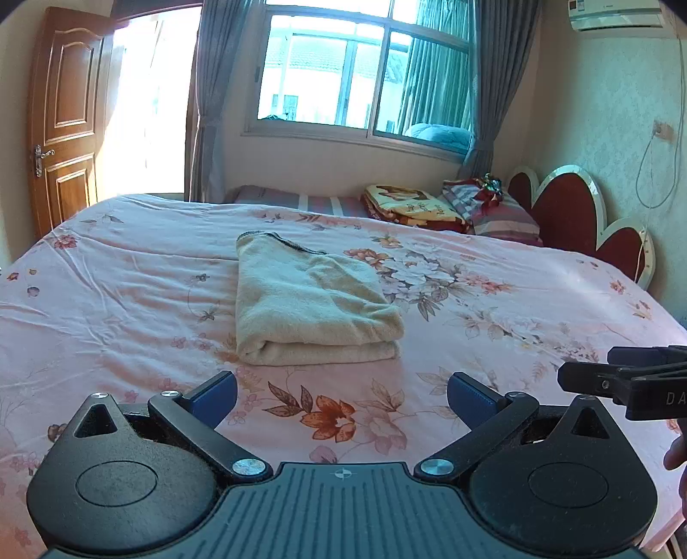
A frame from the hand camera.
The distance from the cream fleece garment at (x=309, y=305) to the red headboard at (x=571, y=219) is 1822 mm.
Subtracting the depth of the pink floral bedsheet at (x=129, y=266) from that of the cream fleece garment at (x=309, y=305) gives -72 mm.
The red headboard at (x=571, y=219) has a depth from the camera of 1475 mm.
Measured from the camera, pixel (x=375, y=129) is 1945 mm away.
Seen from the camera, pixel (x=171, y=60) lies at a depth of 1656 mm.
